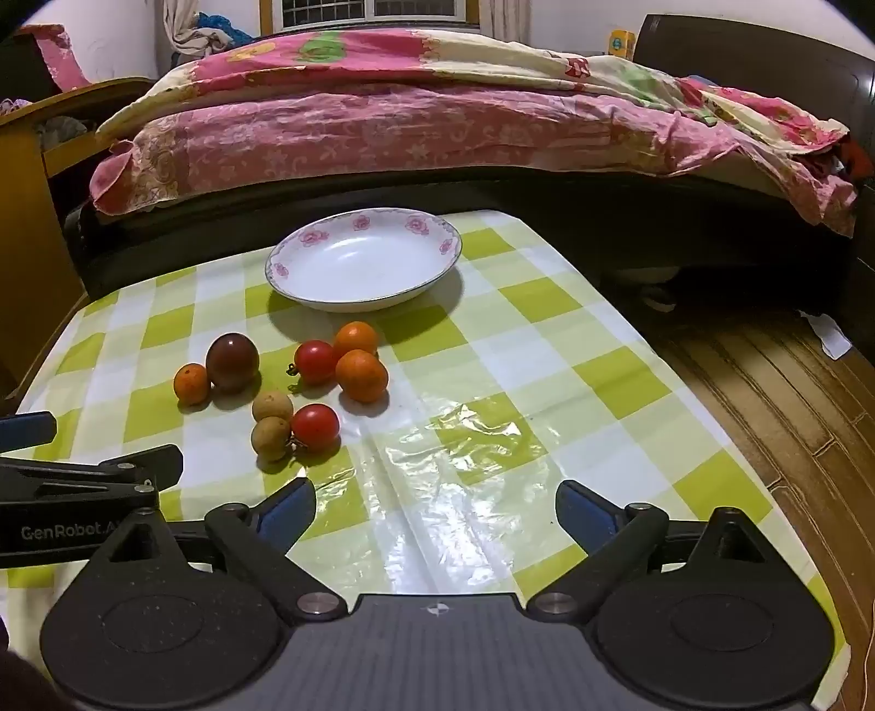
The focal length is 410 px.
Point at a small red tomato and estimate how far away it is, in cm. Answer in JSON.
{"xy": [314, 423], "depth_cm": 22.5}
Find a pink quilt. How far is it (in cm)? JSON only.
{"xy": [308, 132], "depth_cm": 36.1}
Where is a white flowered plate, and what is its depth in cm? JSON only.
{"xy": [362, 260], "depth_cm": 38.0}
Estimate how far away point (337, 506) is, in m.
0.208
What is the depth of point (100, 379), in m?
0.268
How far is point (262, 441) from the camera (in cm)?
21.7
